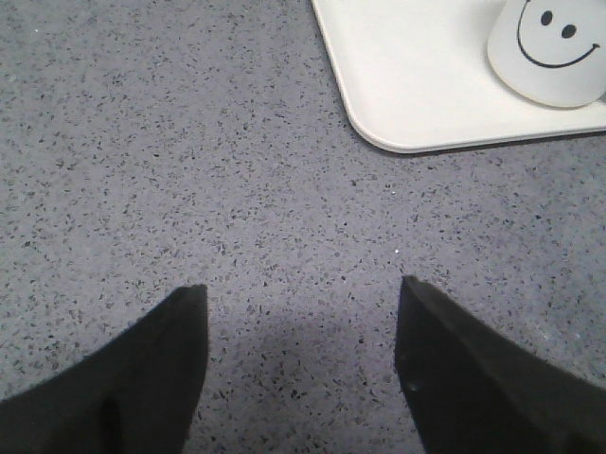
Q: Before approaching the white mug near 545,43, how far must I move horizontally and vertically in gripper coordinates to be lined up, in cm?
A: 14.7 cm to the right / 6.6 cm up
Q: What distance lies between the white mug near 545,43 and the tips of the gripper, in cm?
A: 25.6 cm
